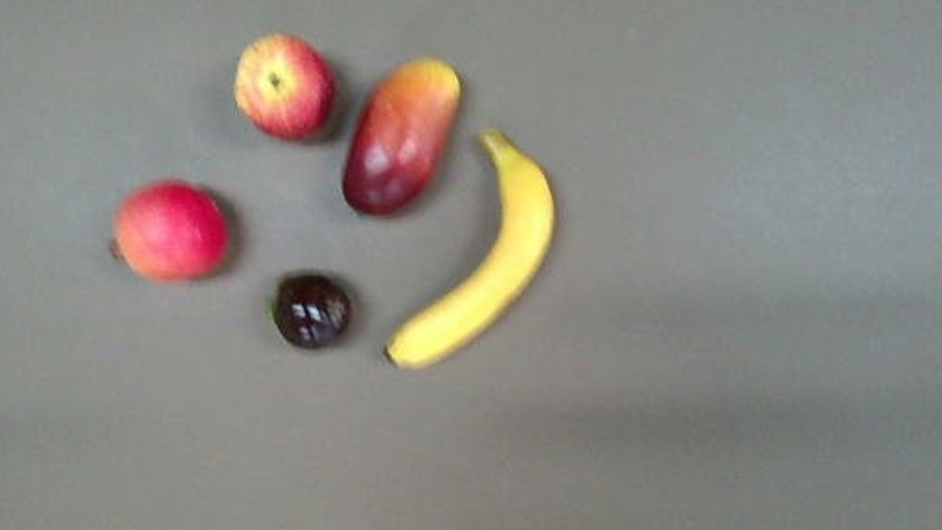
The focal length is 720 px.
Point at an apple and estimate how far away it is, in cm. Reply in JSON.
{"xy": [282, 78], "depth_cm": 49.2}
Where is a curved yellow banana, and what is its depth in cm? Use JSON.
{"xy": [457, 317], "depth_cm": 53.6}
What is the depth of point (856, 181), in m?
0.539
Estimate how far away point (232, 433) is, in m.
0.597
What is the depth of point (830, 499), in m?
0.574
